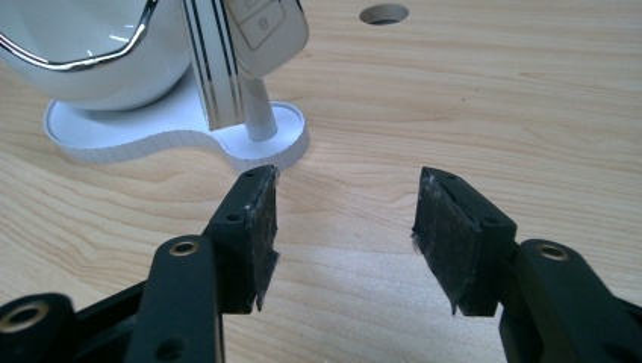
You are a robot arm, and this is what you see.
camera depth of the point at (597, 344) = 1.9 in
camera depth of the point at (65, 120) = 10.6 in
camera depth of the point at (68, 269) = 7.4 in
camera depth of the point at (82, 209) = 8.6 in
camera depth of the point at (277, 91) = 10.7 in
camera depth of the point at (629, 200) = 6.6 in
